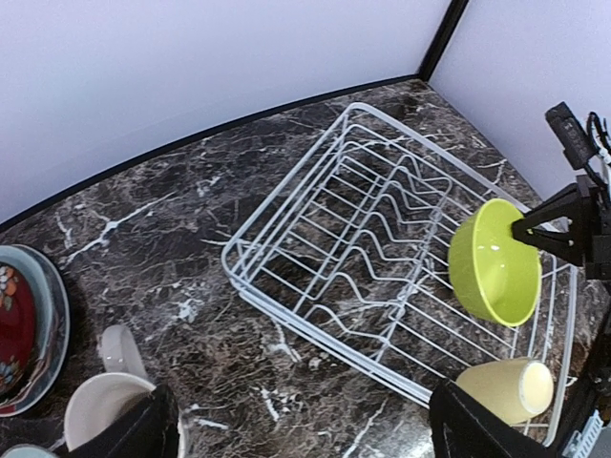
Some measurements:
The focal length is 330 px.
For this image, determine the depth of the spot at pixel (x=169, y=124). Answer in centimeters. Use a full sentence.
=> Measured from the camera, the spot at pixel (x=169, y=124) is 47.4 cm away.
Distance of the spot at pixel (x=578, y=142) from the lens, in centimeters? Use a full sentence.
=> Seen from the camera, the spot at pixel (x=578, y=142) lies at a depth of 18.8 cm.
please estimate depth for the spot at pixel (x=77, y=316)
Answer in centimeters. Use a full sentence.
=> The distance from the camera to the spot at pixel (x=77, y=316) is 32.7 cm.
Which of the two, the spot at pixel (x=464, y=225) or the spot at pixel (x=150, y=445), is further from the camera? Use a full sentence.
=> Of the two, the spot at pixel (x=464, y=225) and the spot at pixel (x=150, y=445), the farther is the spot at pixel (x=464, y=225).
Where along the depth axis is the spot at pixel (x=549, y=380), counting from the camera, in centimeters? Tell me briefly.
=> The depth of the spot at pixel (x=549, y=380) is 24.5 cm.
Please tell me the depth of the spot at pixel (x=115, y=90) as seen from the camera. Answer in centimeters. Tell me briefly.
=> The depth of the spot at pixel (x=115, y=90) is 36.7 cm.
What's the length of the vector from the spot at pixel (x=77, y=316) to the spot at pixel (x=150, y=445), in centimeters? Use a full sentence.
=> The 3D distance between the spot at pixel (x=77, y=316) and the spot at pixel (x=150, y=445) comes to 34.3 cm.
